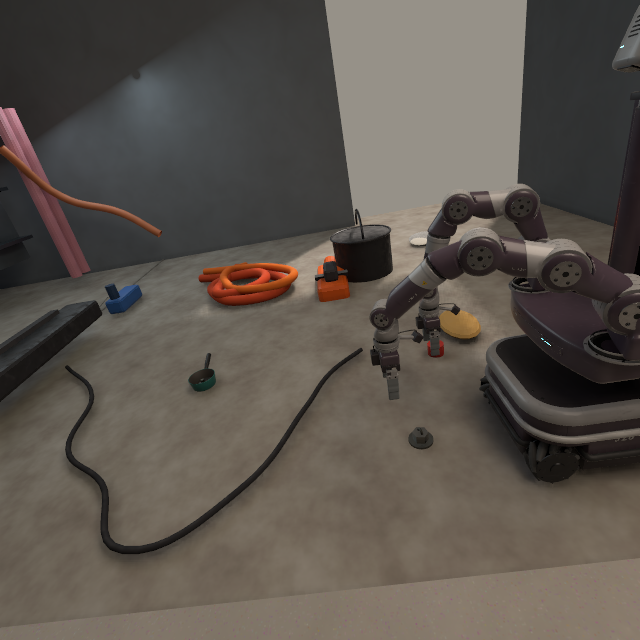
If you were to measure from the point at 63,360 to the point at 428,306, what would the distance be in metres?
2.207

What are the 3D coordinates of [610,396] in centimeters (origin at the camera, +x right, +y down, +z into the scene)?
(72.2, 19.0, 93.6)

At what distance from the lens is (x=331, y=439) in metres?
1.314

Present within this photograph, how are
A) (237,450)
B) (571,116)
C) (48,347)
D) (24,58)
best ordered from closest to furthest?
(237,450)
(48,347)
(571,116)
(24,58)

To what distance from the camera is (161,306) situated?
9.343ft

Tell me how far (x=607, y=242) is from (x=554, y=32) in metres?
1.825

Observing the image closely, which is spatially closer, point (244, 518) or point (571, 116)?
point (244, 518)

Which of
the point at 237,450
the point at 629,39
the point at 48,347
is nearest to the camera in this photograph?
the point at 629,39

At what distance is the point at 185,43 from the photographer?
331.6 cm

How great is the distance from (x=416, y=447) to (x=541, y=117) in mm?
3427

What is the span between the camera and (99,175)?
149.48 inches

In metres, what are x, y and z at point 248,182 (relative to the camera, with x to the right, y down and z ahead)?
(-0.728, -1.400, 3.835)

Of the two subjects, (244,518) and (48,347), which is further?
(48,347)

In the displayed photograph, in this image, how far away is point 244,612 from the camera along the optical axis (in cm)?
86.8

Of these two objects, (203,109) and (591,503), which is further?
(203,109)

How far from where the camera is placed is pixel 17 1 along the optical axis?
3.180 m

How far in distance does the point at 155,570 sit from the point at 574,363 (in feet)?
3.891

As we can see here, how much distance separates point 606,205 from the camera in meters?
2.691

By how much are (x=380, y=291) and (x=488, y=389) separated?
1.204 m

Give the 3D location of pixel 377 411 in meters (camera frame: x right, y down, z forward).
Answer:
(0.214, 0.340, 1.399)

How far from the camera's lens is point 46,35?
3285 mm

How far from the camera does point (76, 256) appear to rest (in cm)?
380.3

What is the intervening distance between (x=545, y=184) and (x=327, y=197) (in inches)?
79.58
